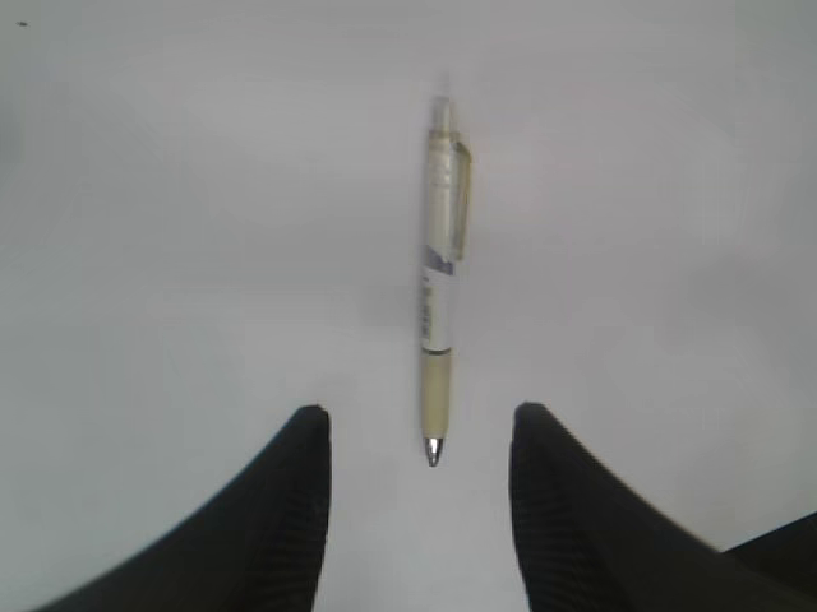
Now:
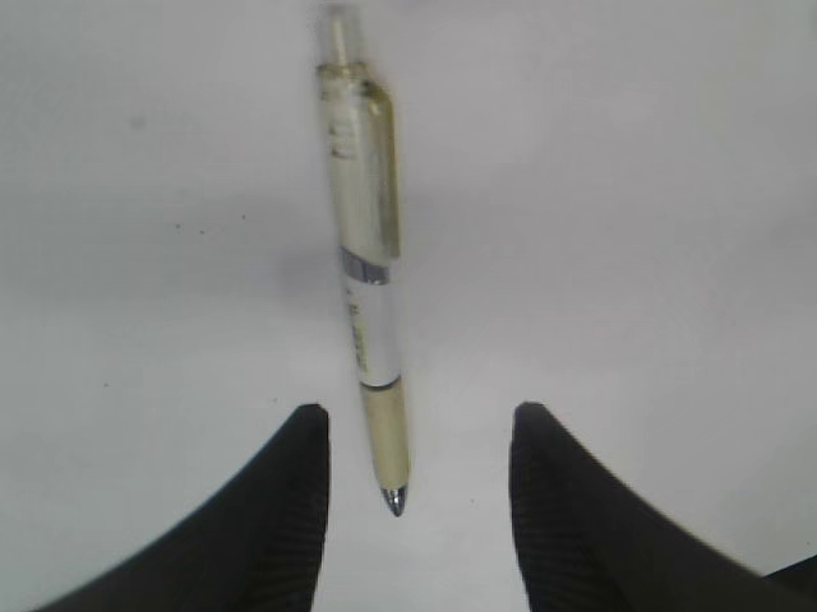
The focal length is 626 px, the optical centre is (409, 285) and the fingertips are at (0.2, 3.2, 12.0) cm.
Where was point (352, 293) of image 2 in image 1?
[428, 279]
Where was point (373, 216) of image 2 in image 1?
[451, 227]
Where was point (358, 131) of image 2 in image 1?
[451, 171]
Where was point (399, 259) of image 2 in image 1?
[462, 262]
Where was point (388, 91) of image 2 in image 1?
[469, 151]
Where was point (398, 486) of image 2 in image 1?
[439, 436]
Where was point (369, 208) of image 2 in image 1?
[449, 222]
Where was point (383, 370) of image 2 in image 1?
[442, 339]
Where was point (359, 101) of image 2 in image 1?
[454, 153]
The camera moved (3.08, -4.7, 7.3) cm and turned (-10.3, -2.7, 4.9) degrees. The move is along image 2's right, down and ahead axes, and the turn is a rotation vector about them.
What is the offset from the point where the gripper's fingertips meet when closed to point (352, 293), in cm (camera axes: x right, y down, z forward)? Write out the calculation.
Match in image 1: (428, 279)
Lens distortion: small
Without the rotation = (428, 279) rotated by (10.3, 2.7, -4.9) degrees = (453, 162)
Parallax in y = 162 - 293 = -131 px
Pixels from centre = 162 - 285 = -123 px
Depth = (focal length * move down - pixels from centre * move ahead) / parallax = (626 * (-4.7) - (-123) * 7.3) / (-131) = (-2942.2 - (-897.9)) / (-131) = -2044.3 / (-131) = 15.6 cm
Right of the camera = (x - centre x) * depth / focal length = (352 - 409) * 15.6 / 626 = -1.4 cm
Down from the camera = (y - centre y) * depth / focal length = (293 - 285) * 15.6 / 626 = 0.2 cm
Offset = (right, down, depth) - fingertips = (-1.4, 0.2, 15.6) - (0.2, 3.2, 12.0) = (-1.6, -3.0, 3.6) cm
If I closed now, would that point be between the fingertips? no
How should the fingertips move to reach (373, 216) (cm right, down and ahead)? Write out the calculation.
Match in image 1: (451, 227)
Lens distortion: small
Without the rotation = (451, 227) rotated by (10.3, 2.7, -4.9) degrees = (472, 105)
Parallax in y = 105 - 216 = -111 px
Pixels from centre = 105 - 285 = -180 px
Depth = (focal length * move down - pixels from centre * move ahead) / parallax = (626 * (-4.7) - (-180) * 7.3) / (-111) = (-2942.2 - (-1314)) / (-111) = -1628.2 / (-111) = 14.7 cm
Right of the camera = (x - centre x) * depth / focal length = (373 - 409) * 14.7 / 626 = -0.8 cm
Down from the camera = (y - centre y) * depth / focal length = (216 - 285) * 14.7 / 626 = -1.6 cm
Offset = (right, down, depth) - fingertips = (-0.8, -1.6, 14.7) - (0.2, 3.2, 12.0) = (-1.0, -4.8, 2.7) cm
If I closed now, would that point be between the fingertips? no
